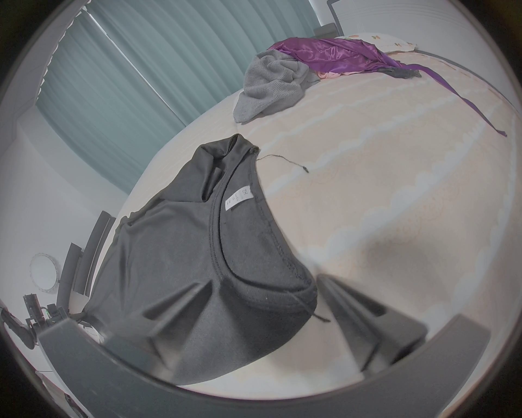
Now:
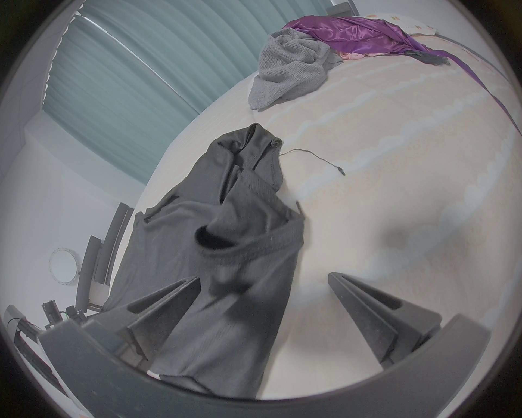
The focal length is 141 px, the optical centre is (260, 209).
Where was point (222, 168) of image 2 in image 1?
[205, 171]
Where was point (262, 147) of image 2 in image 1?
[242, 153]
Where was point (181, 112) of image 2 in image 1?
[168, 122]
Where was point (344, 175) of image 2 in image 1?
[308, 172]
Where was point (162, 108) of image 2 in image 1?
[151, 117]
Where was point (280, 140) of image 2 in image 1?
[257, 148]
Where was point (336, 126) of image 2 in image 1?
[305, 135]
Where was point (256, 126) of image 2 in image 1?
[238, 136]
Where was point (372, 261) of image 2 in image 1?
[332, 238]
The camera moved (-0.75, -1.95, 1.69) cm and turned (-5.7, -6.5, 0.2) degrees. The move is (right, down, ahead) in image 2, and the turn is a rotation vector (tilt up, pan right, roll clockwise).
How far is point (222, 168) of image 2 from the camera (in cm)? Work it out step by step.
Match in image 1: (205, 171)
Lens distortion: small
Without the rotation = (205, 171) rotated by (5.7, 6.5, -0.2) degrees = (221, 157)
Parallax in y = 157 - 168 = -11 px
Pixels from centre = 157 - 209 = -52 px
Depth = (focal length × move down - pixels from centre × move ahead) / parallax = (141 × (-1.95) - (-52) × 1.69) / (-11) = (-274.95 - (-87.88)) / (-11) = -187.07 / (-11) = 17.0 cm
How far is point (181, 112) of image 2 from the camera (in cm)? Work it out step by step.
Match in image 1: (168, 122)
Lens distortion: too large to triangulate
Estimated depth ≈ 120.3 cm
